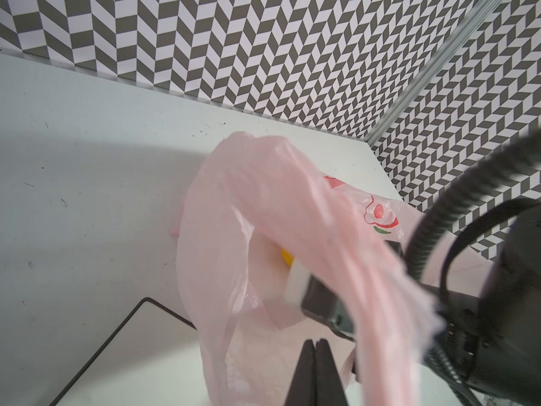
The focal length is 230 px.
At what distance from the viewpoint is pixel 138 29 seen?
0.39 metres

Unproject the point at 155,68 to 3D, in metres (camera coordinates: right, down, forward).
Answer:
(-0.188, -0.209, 0.433)

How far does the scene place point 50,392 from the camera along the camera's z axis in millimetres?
198

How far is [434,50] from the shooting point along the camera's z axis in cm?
58.1

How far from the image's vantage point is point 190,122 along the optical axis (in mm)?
427

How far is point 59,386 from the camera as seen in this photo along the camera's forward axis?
201mm

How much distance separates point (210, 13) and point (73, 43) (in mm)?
195

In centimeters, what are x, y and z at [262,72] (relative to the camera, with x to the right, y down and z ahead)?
(-1.0, -24.9, 49.4)

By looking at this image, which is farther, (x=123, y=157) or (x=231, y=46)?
(x=231, y=46)

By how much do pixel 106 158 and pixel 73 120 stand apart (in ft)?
0.21

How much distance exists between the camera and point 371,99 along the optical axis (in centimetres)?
64.9

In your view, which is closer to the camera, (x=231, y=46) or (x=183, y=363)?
(x=183, y=363)

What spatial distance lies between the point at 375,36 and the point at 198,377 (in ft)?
2.16

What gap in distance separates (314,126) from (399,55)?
26.7 cm

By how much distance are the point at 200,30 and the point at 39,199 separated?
0.32 meters

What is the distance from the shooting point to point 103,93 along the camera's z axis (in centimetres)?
38.4

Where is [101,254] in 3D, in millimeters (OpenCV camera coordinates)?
(-173, 53, 266)

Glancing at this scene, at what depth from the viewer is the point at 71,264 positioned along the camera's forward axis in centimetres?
25.3

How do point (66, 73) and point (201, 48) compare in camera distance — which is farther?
point (201, 48)

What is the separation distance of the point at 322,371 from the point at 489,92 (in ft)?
2.51

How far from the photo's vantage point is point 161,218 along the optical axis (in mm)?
314

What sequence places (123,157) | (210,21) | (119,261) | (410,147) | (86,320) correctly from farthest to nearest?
1. (410,147)
2. (210,21)
3. (123,157)
4. (119,261)
5. (86,320)

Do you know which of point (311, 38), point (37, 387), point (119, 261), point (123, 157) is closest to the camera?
point (37, 387)
